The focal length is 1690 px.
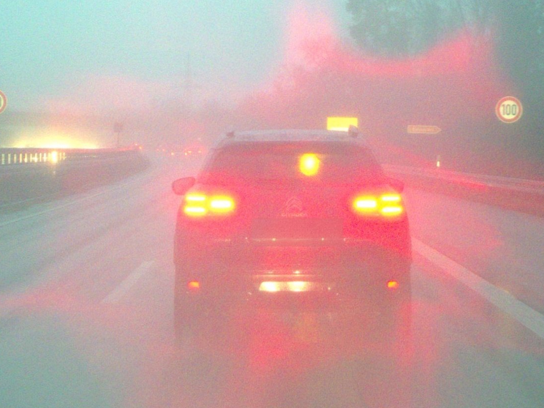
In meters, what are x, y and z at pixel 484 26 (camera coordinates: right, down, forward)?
(6.00, -4.98, 47.66)

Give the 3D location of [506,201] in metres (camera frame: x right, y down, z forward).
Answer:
(6.64, -0.07, 47.84)

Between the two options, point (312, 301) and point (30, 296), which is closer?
point (312, 301)

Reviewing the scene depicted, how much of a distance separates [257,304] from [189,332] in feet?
1.73

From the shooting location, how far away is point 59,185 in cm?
4784

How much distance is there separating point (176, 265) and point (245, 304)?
54 centimetres

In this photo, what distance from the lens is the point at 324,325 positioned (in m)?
11.4

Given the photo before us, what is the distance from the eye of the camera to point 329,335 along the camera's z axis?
11497 millimetres

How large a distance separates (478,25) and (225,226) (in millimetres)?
37137

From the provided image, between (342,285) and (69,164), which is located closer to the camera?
(342,285)

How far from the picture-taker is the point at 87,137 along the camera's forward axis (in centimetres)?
4796

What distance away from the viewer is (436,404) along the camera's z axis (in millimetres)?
11498

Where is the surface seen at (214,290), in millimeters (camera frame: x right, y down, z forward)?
(-390, 583, 11587)

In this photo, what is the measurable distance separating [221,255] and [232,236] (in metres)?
0.18

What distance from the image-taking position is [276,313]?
11.4 metres

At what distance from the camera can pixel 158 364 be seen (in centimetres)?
1167

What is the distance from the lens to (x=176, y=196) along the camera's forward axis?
38.0ft

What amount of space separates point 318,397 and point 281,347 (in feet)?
1.37

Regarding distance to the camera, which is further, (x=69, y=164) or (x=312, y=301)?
(x=69, y=164)

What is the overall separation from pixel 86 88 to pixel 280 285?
121 feet

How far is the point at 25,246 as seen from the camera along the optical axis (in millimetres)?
47847
